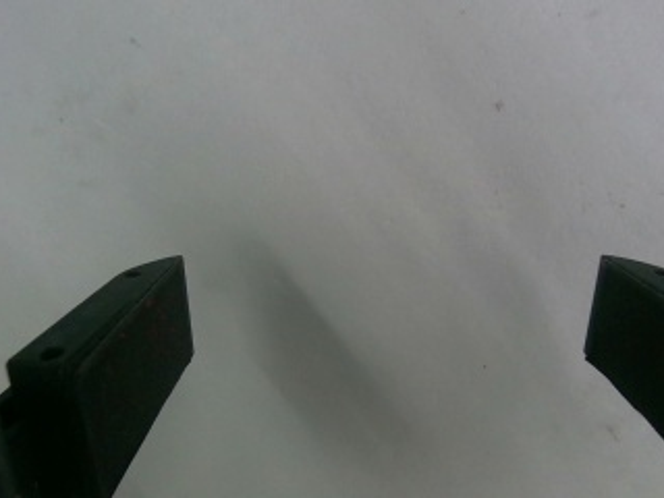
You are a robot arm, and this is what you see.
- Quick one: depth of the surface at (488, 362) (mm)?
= 122
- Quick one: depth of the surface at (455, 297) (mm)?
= 122
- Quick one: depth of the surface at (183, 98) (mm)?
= 123
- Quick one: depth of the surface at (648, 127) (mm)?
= 118
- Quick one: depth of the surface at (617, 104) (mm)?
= 118
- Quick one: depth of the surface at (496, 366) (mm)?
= 122
